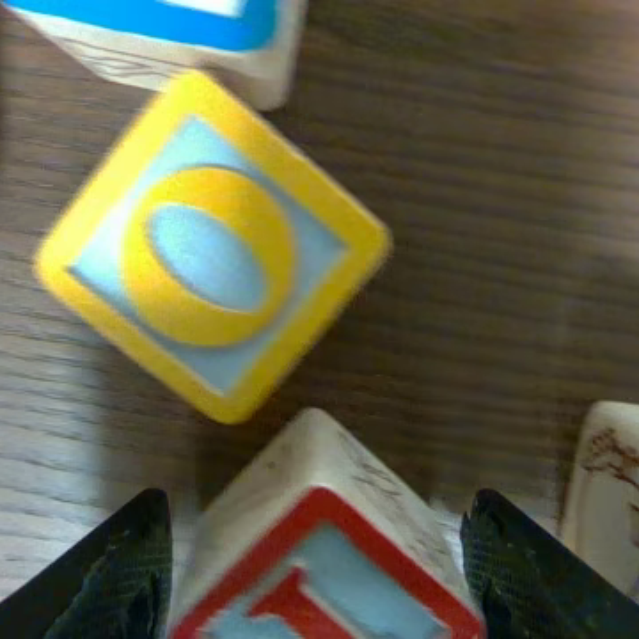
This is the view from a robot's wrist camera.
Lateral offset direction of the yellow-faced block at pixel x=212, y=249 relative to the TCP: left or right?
That's left.

